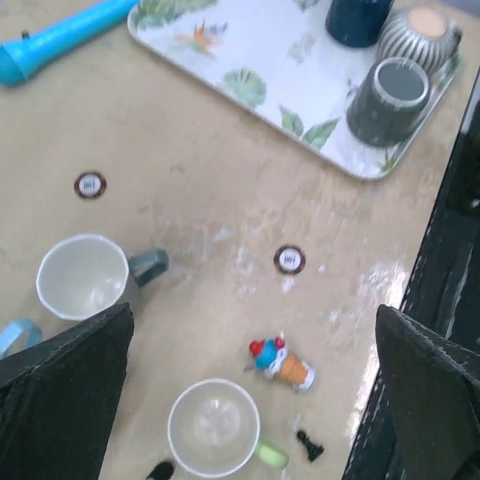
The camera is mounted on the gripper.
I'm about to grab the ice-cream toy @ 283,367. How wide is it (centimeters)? 3.7 centimeters
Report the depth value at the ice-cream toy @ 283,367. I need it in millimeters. 462 millimeters
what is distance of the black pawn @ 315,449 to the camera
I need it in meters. 0.454 meters
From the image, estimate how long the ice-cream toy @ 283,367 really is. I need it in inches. 3.0 inches
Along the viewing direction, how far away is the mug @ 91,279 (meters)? 0.416 meters
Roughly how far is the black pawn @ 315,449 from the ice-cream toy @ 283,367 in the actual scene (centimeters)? 9.2 centimeters
